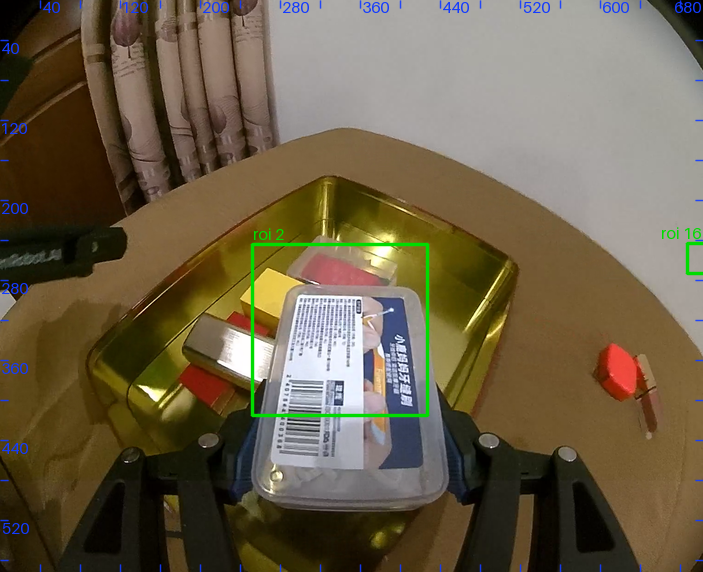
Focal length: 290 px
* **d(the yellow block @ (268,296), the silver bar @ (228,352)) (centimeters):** 4.4
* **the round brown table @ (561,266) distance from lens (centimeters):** 25.7
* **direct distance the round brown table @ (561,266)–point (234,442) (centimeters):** 34.0
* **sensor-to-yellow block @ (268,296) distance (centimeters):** 17.4
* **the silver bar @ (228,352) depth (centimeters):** 15.0
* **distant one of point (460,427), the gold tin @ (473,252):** gold tin @ (473,252)
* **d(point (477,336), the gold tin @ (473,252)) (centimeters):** 6.4
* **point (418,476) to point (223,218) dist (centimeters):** 29.1
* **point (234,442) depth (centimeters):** 7.3
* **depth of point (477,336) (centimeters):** 18.7
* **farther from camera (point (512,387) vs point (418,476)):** point (512,387)
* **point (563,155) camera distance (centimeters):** 26.9
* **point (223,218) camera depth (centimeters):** 27.6
